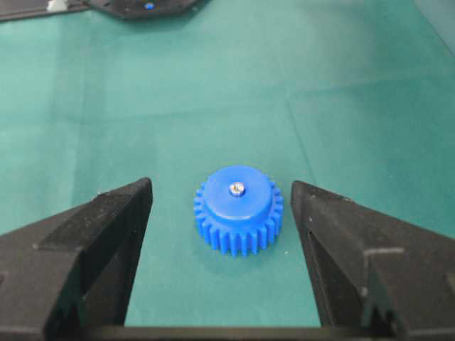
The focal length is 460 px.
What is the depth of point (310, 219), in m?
0.132
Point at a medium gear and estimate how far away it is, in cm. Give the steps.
Location: (239, 202)
Endpoints: (194, 210), (282, 210)
Apparent size = 282 - 194 = 88 px
Real size ≈ 7.7 cm
Distance = focal length × real size / apparent size = 460 × 7.7 / 88 = 40.2 cm
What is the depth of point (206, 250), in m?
0.412
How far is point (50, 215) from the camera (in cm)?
44.4
